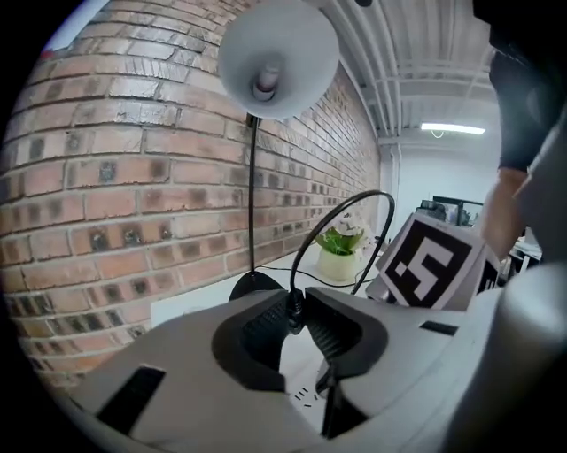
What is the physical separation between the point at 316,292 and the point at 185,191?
31.6cm

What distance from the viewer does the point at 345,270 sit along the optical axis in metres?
0.365

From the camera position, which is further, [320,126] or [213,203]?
[320,126]

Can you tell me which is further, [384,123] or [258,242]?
[384,123]

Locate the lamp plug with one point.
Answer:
(291, 321)

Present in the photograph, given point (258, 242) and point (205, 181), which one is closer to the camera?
point (205, 181)

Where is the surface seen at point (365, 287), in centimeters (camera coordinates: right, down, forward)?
(20.1, 18.3, 32.9)

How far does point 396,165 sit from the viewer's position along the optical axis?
257.4 cm

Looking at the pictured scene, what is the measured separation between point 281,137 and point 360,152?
1.189 m

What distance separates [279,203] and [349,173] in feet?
2.701

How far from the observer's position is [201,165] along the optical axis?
25.7 centimetres

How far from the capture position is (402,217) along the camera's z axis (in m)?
2.700

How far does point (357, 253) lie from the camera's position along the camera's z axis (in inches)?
14.14

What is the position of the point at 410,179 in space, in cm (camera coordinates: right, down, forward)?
(272.8, -101.5, 245.5)

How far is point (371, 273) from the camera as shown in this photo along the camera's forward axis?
0.395 m

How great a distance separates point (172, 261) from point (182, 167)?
0.684ft

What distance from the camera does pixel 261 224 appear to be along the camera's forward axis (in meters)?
0.422

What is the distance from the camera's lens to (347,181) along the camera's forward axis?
1003 mm
